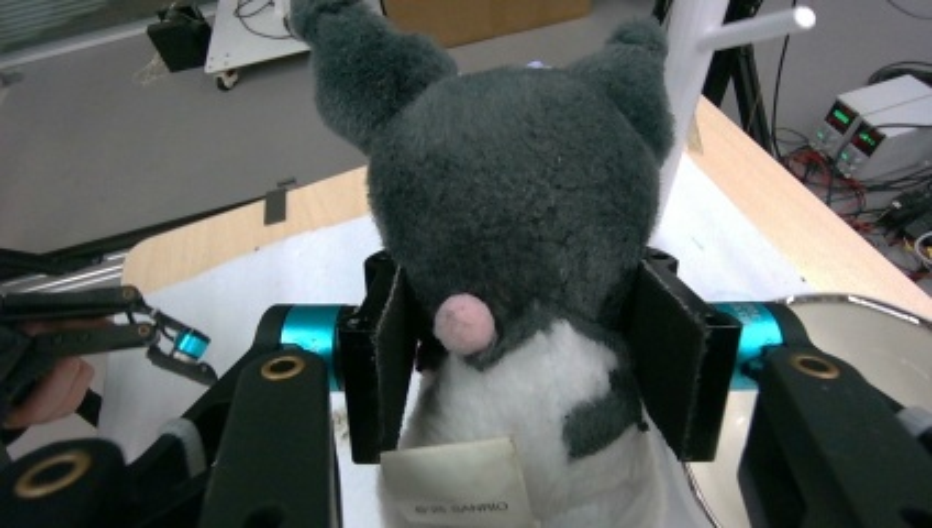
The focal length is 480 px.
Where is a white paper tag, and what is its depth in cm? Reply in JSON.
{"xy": [453, 482], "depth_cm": 7.5}
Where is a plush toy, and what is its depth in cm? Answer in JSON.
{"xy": [515, 152], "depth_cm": 8.2}
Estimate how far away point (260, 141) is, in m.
1.534
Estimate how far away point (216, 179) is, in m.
1.458
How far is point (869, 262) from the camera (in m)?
0.331
